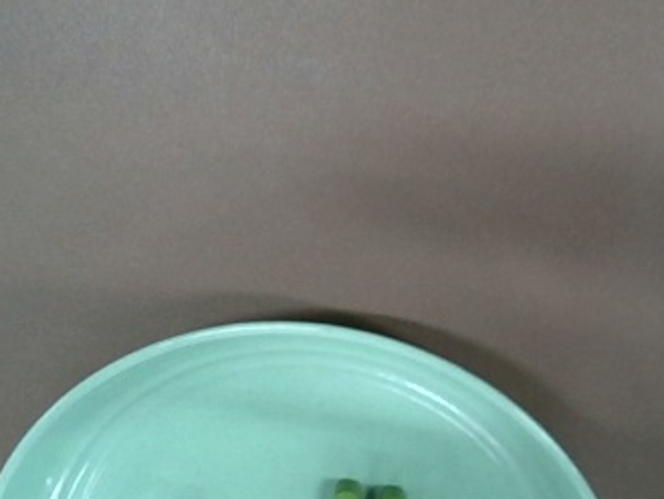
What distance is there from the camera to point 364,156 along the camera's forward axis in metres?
0.229

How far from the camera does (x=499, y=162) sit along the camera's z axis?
0.225 meters

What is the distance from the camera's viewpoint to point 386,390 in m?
0.235

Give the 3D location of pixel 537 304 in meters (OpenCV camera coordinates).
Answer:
(0.062, 0.016, 0.231)

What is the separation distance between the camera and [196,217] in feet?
0.785

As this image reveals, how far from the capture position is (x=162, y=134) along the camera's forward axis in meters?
0.236

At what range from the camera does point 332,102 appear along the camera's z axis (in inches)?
8.96

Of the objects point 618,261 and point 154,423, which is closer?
point 618,261

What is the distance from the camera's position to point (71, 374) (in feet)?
0.833

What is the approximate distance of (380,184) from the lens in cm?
23.0

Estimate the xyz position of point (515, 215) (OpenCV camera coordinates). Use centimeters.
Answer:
(5.4, -1.0, 22.7)

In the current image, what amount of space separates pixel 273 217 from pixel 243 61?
0.045 meters

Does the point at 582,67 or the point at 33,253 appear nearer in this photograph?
the point at 582,67

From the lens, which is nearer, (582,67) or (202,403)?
(582,67)

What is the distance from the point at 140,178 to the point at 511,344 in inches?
4.77

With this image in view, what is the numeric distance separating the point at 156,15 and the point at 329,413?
12.6cm

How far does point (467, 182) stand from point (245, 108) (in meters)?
0.067

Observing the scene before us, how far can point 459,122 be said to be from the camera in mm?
224

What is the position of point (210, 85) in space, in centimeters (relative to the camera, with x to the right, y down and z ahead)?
(-3.4, -4.6, 23.1)

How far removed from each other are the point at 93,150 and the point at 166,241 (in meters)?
0.033
